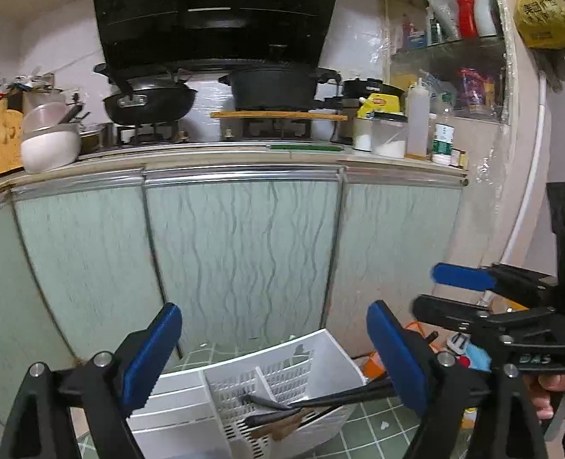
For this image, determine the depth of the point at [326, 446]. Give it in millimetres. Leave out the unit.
265
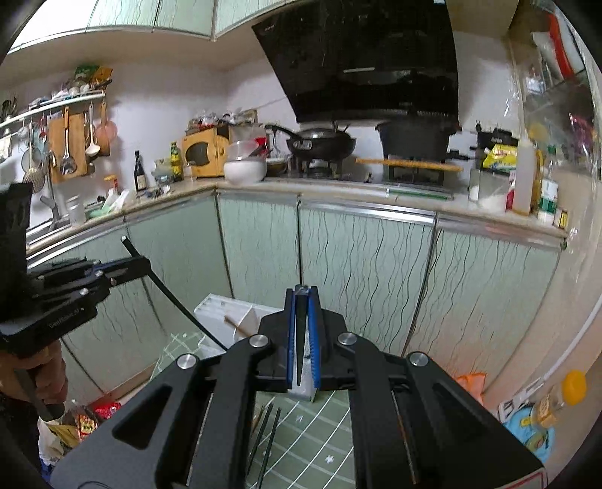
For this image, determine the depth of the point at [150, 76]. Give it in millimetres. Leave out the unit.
944
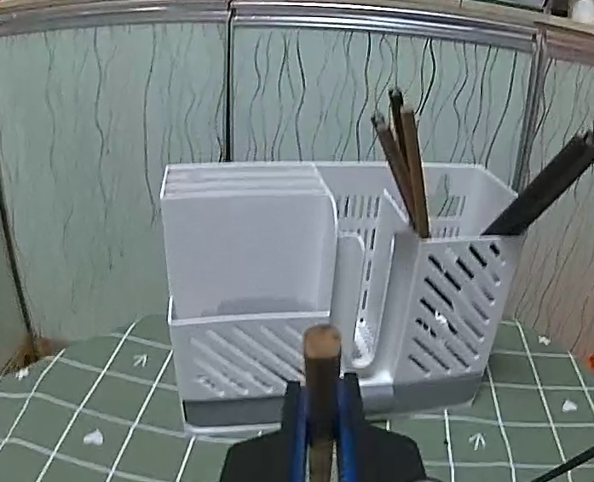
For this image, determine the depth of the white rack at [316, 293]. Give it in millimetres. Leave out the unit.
331
